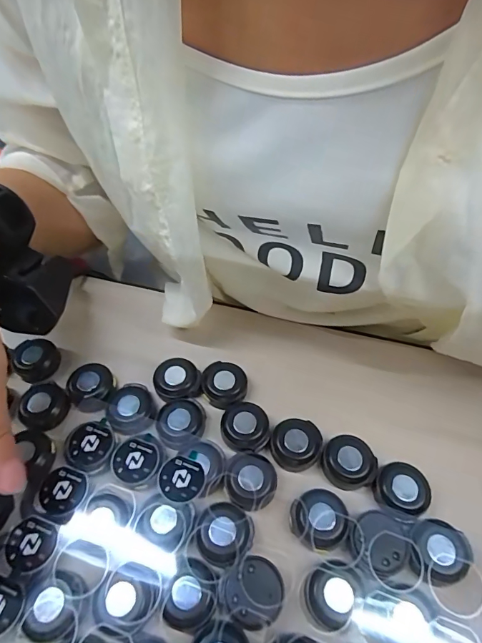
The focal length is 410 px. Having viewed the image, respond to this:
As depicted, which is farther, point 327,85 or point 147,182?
point 147,182

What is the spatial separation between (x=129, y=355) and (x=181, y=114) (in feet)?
0.53

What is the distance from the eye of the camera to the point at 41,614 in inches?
7.43

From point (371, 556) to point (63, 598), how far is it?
5.91 inches

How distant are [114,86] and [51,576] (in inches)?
9.29

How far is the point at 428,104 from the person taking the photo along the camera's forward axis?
6.20 inches

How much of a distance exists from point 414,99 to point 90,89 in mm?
150

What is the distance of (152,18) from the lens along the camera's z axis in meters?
0.16

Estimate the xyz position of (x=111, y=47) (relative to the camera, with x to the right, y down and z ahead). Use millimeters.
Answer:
(-57, -121, 179)

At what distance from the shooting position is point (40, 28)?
7.48 inches

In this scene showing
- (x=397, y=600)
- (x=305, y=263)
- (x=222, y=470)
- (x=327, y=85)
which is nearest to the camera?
(x=327, y=85)

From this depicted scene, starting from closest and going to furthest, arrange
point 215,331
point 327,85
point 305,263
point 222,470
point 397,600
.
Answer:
point 327,85, point 397,600, point 222,470, point 305,263, point 215,331

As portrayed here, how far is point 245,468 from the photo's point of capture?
0.748ft

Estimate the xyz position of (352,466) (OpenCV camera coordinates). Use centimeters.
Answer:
(6.4, 8.3, 23.1)

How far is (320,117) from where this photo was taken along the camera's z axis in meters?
0.18

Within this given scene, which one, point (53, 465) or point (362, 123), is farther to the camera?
point (53, 465)

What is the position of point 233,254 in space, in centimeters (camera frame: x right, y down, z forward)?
(-0.5, -4.5, 27.4)

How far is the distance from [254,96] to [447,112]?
0.262 feet

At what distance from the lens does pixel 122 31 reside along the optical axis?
0.566 feet

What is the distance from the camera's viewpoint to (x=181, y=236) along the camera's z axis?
22.1 centimetres

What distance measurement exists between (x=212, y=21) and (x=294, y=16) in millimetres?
38

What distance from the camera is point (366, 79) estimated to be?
162 mm
